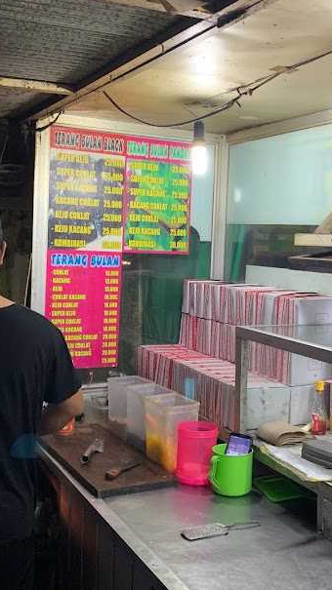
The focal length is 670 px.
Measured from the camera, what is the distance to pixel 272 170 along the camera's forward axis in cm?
333

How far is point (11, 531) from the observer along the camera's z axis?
6.58 feet

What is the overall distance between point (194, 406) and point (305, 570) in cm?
90

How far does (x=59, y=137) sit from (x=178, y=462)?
1.75 metres

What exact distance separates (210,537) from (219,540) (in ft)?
0.09

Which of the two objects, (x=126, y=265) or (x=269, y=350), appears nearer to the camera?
(x=269, y=350)

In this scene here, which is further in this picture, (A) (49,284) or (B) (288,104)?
(A) (49,284)

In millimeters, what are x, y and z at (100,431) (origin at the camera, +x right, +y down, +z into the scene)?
(-296, 617, 3043)

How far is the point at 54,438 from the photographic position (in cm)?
290

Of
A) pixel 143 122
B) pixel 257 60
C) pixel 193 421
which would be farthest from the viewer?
pixel 143 122

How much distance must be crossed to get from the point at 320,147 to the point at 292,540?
1.73 meters

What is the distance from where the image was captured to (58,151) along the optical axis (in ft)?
11.0

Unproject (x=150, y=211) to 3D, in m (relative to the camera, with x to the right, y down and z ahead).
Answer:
(-0.08, -0.45, 3.57)

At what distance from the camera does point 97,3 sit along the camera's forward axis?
1839 mm

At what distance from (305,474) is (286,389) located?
1.83 ft

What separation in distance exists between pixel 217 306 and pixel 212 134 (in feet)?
3.46

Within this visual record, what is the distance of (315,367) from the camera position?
2.64 meters

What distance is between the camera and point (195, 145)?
10.1 feet

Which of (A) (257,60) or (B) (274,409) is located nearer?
(A) (257,60)

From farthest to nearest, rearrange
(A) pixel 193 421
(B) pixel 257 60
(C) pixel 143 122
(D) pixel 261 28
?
(C) pixel 143 122 > (A) pixel 193 421 > (B) pixel 257 60 > (D) pixel 261 28

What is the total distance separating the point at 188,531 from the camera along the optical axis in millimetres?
2048

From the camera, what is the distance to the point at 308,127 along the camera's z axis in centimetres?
303

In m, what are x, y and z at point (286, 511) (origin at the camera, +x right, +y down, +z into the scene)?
(0.41, 0.73, 2.24)
